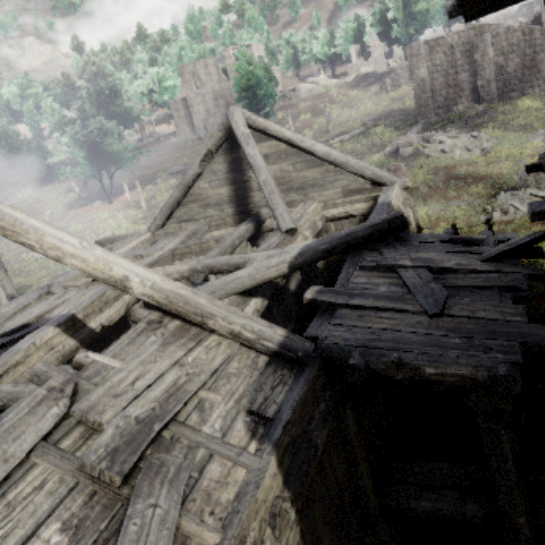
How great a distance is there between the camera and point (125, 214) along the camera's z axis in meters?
53.9

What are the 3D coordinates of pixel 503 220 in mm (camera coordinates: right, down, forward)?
(10540, -2372, 22441)

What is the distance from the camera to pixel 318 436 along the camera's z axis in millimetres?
6074

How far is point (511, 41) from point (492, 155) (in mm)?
14134

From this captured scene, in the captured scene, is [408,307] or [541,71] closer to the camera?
[408,307]

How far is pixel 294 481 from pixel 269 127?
11.6 meters

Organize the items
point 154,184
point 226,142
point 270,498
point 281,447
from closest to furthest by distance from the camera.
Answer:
point 270,498, point 281,447, point 226,142, point 154,184

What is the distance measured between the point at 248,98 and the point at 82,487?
60795 mm

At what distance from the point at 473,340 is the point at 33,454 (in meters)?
5.34

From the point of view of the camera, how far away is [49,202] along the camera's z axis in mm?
76234

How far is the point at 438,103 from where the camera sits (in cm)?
4141

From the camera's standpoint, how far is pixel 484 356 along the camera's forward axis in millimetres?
6354

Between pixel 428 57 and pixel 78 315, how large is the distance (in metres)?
38.1

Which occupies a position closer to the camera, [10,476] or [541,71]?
[10,476]

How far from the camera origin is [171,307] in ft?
22.7

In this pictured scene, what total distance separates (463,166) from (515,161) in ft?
9.32

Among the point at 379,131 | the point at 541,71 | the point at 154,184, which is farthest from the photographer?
the point at 154,184

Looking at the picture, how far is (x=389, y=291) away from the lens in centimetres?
828

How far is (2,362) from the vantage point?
9897 millimetres

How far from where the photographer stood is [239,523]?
457 cm

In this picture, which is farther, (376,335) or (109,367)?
(376,335)

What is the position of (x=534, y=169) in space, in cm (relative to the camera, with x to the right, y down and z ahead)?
(443, -173, 827)

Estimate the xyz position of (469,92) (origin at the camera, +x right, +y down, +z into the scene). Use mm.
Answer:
(16032, -14548, 40068)
